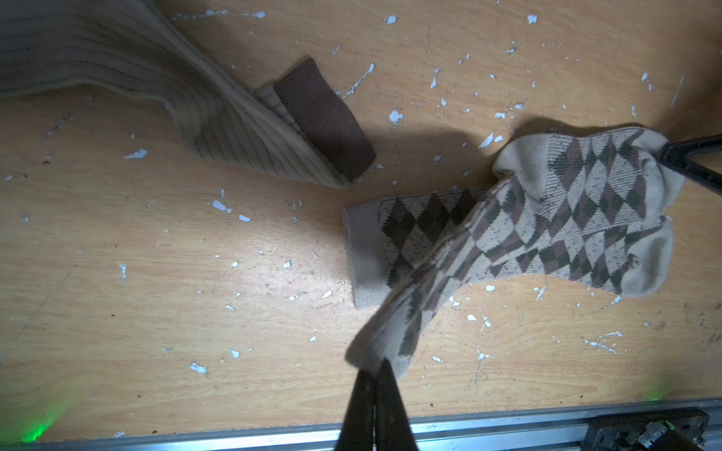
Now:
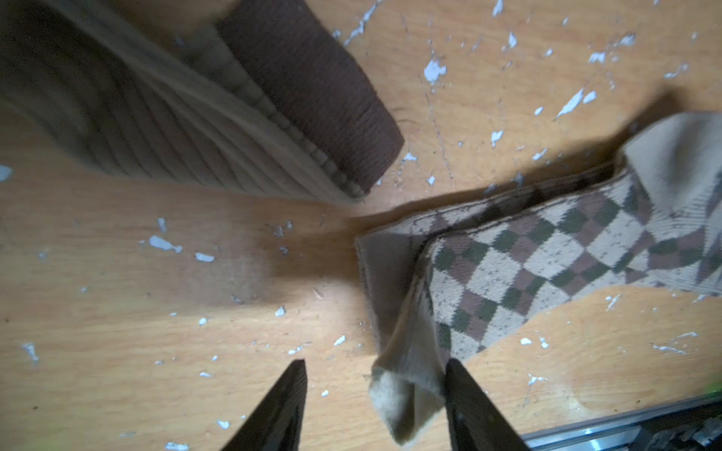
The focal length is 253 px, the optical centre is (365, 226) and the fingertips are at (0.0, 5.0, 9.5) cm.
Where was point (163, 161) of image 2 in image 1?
[235, 153]
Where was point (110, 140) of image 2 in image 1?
[208, 139]
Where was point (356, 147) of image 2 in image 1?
[345, 155]
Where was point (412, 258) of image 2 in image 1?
[380, 228]
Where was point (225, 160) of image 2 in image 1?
[270, 155]
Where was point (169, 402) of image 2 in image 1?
[200, 327]
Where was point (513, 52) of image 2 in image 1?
[444, 109]
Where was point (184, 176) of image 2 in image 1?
[245, 162]
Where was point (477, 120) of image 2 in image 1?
[424, 147]
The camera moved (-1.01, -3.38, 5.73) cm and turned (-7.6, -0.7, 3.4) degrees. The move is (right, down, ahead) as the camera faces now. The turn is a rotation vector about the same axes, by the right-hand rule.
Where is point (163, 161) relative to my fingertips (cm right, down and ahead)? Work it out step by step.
Match in image 1: (235, 153)
Lens distortion: small
With the camera's turn undone = (235, 153) rotated by (7.6, 0.7, -3.4) degrees = (228, 124)
Shift in x = 228 - 163 = 65 px
Pixels from centre = 228 - 365 = -137 px
Depth = (focal length * move right - pixels from centre * move ahead) / shift = (253 * (-1.01) - (-137) * 5.73) / 65 = (-255.53 - (-785.01)) / 65 = 529.48 / 65 = 8.1 cm
Right of the camera = (x - centre x) * depth / focal length = (163 - 365) * 8.1 / 253 = -6.5 cm
Down from the camera = (y - centre y) * depth / focal length = (161 - 226) * 8.1 / 253 = -2.1 cm
From the fingertips = (right, down, depth) - fingertips = (-6.5, -2.1, 8.1) - (0.0, 5.0, 9.5) = (-6.5, -7.1, -1.4) cm
Would closing now pinch that exact spot? no
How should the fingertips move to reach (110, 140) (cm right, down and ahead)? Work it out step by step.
Match in image 1: (208, 139)
Lens distortion: small
With the camera's turn undone = (208, 139) rotated by (7.6, 0.7, -3.4) degrees = (198, 110)
Shift in x = 198 - 110 = 88 px
Pixels from centre = 198 - 365 = -167 px
Depth = (focal length * move right - pixels from centre * move ahead) / shift = (253 * (-1.01) - (-167) * 5.73) / 88 = (-255.53 - (-956.91)) / 88 = 701.38 / 88 = 8.0 cm
Right of the camera ≈ -8.1 cm
Down from the camera ≈ -2.5 cm
From the fingertips = (right, down, depth) - fingertips = (-8.1, -2.5, 8.0) - (0.0, 5.0, 9.5) = (-8.1, -7.5, -1.5) cm
Would closing now pinch that exact spot? no
